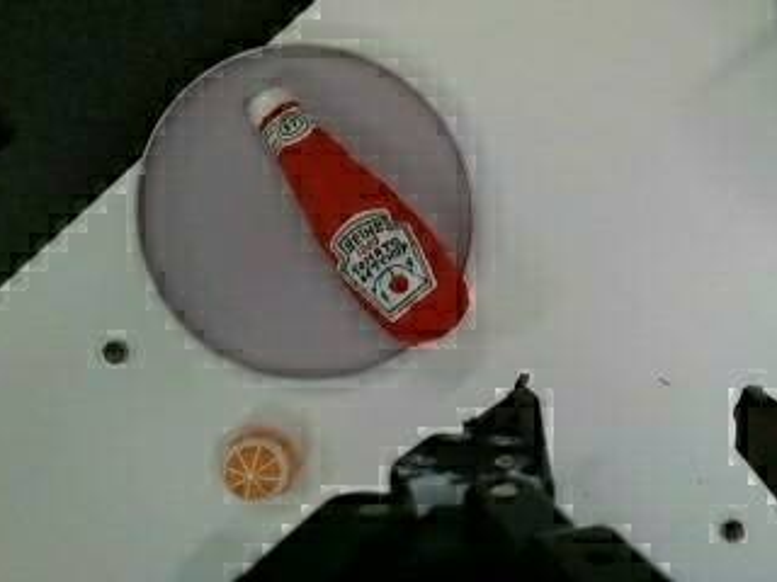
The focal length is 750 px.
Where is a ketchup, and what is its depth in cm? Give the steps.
Position in the image: (358, 219)
Opposite edges: (321, 243), (385, 184)
Size in pixels = √((385 − 321)² + (243 − 184)²) = 87 px
Physical size ≈ 6.0 cm
Distance from the camera = focal length × physical size / size in pixels = 750 × 6.0 / 87 = 51.7 cm
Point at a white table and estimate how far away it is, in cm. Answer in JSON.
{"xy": [651, 183], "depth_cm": 56.7}
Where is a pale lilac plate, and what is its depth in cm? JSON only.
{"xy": [212, 243], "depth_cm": 54.5}
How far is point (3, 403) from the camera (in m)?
0.555
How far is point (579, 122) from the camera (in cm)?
56.1
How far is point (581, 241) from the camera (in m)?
0.567
